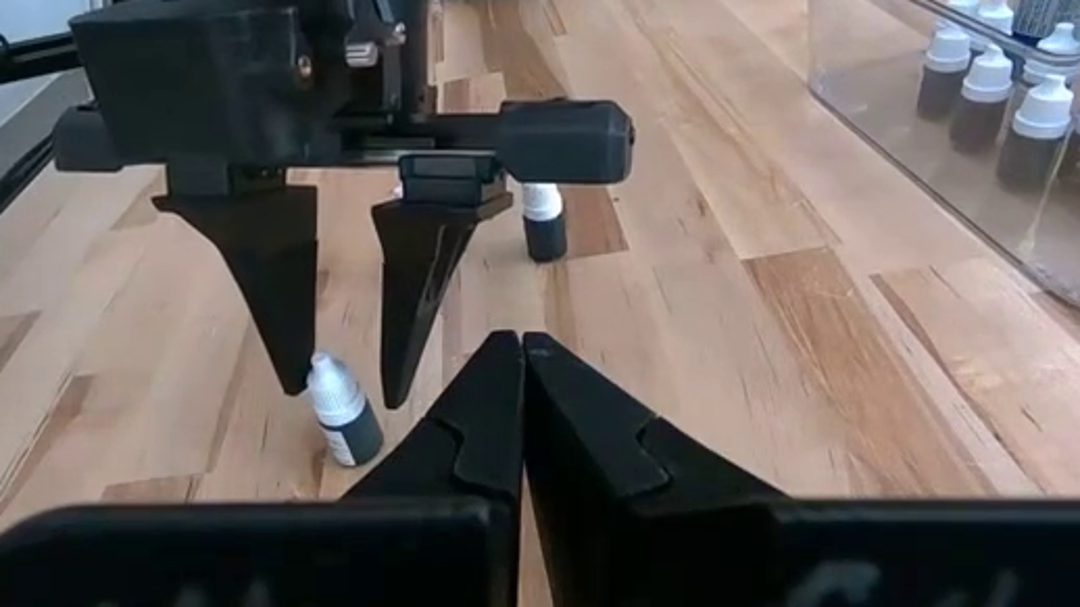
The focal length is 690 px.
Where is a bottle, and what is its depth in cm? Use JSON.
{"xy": [347, 416], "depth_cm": 23.4}
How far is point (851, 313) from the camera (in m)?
0.261
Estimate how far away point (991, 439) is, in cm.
21.1
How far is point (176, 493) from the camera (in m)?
0.255
